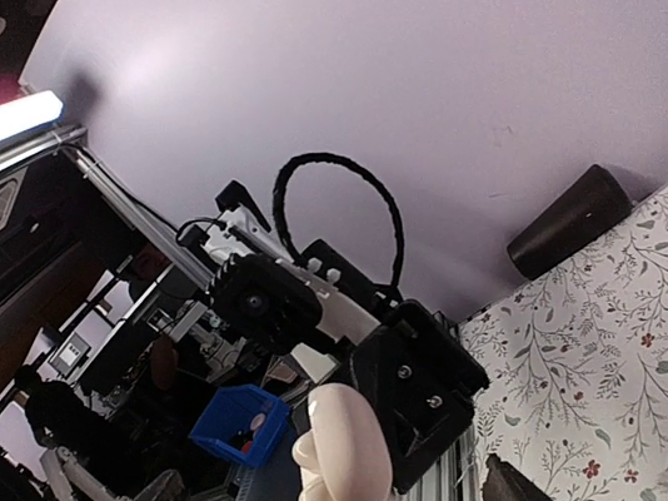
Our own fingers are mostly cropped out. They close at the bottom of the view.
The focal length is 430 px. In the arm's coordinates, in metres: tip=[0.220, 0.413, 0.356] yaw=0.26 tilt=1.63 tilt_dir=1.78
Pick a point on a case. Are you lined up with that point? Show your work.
Case: pixel (354, 477)
Where the gripper would land if lowered vertically: below the image
Gap right in the image ~ -0.003 m
Gap up in the image ~ 0.013 m
Image right, in the arm's axes = (cos(yaw), sin(yaw)) = (cos(0.26), sin(0.26)) = (0.966, 0.257)
Image up, in the arm's axes = (-sin(yaw), cos(yaw)) = (-0.257, 0.966)
Move = gap right * image right + gap up * image up = -0.003 * (0.966, 0.257) + 0.013 * (-0.257, 0.966) = (-0.006, 0.012) m
Target = tip + move = (0.220, 0.413) + (-0.006, 0.012) = (0.214, 0.425) m
Length of the move = sqrt((-0.006)**2 + 0.012**2) = 0.013 m
Lined up (within 0.02 m)? 0.013 < 0.02, so yes
